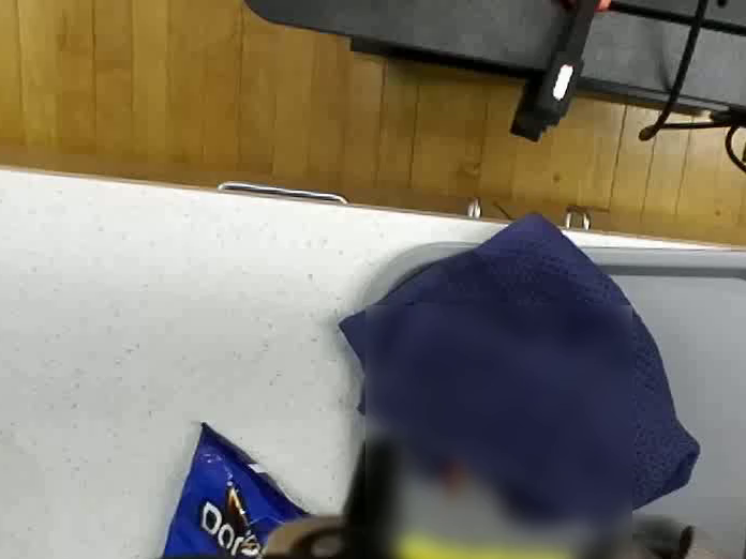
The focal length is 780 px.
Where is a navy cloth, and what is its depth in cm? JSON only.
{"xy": [516, 389], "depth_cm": 49.2}
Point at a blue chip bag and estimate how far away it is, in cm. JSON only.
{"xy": [235, 507], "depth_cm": 51.1}
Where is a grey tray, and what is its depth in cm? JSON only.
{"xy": [720, 301], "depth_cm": 53.3}
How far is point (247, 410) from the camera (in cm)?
54.4
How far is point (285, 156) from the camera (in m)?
1.341
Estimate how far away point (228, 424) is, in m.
0.546
